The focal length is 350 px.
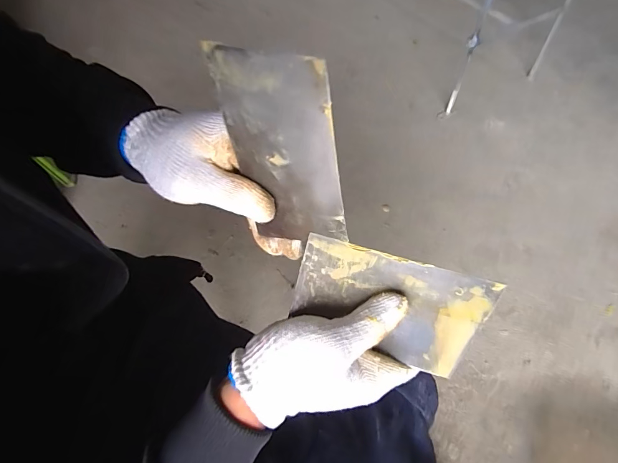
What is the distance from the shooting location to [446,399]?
910 millimetres

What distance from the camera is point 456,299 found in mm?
243

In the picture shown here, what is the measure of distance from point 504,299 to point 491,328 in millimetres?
117

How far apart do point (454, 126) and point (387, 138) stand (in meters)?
0.324

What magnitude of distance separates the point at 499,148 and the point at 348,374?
1414 millimetres

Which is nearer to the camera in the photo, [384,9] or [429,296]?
[429,296]

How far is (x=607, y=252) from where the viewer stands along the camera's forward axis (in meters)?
1.107

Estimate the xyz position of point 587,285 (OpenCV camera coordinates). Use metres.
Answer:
(0.876, 0.170, 1.053)

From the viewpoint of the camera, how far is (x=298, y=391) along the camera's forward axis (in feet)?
0.778

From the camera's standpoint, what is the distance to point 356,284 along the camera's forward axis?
25.6 centimetres

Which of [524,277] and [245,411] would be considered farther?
[524,277]

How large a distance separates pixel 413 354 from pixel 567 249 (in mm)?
1172

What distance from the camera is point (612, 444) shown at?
2.737ft

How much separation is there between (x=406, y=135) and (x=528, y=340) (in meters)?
0.904

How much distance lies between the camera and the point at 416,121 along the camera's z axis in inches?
59.33

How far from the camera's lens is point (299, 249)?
0.273 m

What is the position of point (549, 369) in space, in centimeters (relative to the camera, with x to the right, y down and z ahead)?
(66.5, 38.3, 93.1)

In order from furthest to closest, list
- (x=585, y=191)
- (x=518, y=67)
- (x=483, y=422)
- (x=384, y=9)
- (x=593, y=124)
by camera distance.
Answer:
(x=384, y=9) → (x=518, y=67) → (x=593, y=124) → (x=585, y=191) → (x=483, y=422)

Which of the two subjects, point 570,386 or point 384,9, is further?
point 384,9

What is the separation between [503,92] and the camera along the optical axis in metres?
1.625

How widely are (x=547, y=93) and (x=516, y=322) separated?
46.86 inches

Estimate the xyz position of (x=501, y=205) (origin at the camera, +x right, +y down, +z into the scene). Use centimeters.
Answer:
(69.6, -9.5, 122.7)

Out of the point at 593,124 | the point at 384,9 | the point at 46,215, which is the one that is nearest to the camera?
the point at 46,215
